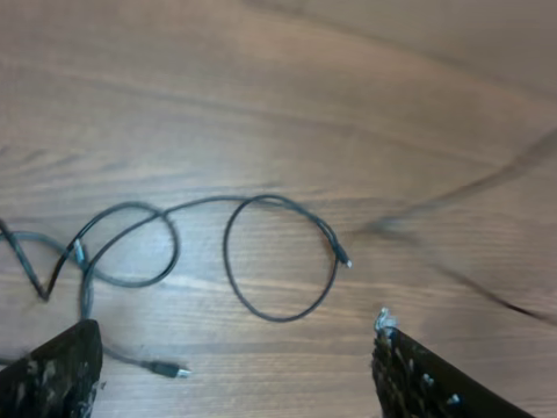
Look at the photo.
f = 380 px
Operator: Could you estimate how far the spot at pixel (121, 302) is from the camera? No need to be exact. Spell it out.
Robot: Thirty-seven centimetres
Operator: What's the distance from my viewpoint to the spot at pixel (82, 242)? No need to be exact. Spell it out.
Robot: Thirty-seven centimetres
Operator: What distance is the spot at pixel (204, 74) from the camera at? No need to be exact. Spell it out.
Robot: Forty-six centimetres
